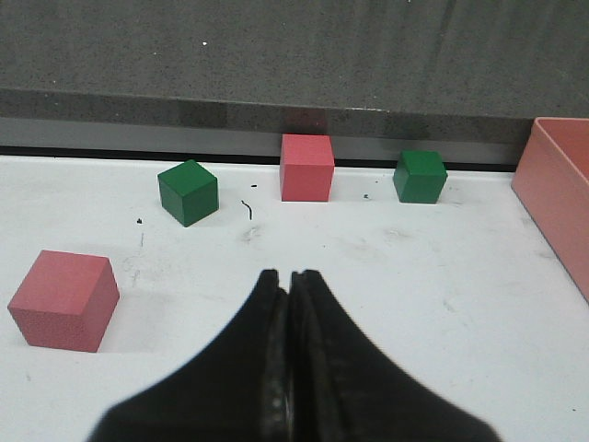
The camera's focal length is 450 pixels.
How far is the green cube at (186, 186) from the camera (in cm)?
51.3
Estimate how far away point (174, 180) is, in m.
0.50
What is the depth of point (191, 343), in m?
0.41
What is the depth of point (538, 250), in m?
0.54
